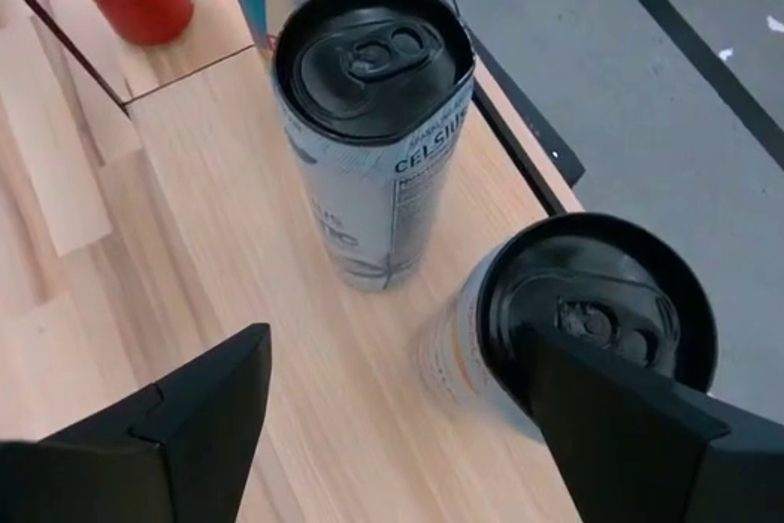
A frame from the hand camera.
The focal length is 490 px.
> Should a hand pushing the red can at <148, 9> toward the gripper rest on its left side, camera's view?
yes
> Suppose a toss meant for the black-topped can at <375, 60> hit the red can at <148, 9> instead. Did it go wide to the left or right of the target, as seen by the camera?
left
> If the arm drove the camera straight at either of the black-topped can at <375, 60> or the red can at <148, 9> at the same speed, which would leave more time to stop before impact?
the red can
